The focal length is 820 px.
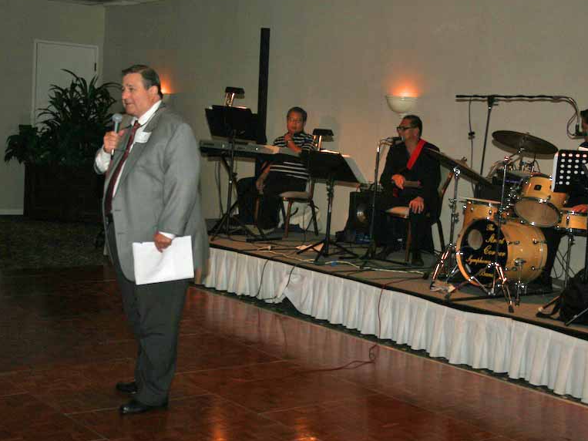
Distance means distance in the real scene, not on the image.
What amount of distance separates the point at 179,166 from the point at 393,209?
3.45 meters

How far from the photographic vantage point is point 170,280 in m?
3.57

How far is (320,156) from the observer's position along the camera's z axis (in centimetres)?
623

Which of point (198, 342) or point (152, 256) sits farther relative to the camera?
point (198, 342)

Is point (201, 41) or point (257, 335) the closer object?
point (257, 335)

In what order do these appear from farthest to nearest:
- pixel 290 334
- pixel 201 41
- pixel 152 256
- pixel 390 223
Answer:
1. pixel 201 41
2. pixel 390 223
3. pixel 290 334
4. pixel 152 256

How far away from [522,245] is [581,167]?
0.71 metres

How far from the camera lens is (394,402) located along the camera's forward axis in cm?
423

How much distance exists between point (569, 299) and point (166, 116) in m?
2.58

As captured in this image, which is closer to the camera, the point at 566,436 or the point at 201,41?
the point at 566,436

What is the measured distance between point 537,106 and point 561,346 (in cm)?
306

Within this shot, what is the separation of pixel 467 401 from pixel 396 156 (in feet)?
9.61

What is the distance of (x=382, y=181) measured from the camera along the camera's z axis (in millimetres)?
6865

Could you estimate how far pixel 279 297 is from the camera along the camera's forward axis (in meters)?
6.56

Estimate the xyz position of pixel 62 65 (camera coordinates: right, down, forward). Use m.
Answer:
(-3.45, -2.30, 12.14)

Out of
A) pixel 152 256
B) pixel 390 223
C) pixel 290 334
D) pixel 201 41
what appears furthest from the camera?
pixel 201 41

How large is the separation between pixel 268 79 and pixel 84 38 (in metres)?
4.03

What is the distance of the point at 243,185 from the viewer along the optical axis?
8782 mm

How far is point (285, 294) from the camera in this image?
6.51 metres

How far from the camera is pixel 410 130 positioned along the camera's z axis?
6.78 metres

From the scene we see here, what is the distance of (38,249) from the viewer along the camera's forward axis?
8.77 meters

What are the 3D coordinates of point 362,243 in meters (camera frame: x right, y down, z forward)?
(0.67, 0.22, 7.97)

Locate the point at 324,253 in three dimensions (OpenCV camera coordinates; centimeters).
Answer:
(25, 27, 668)
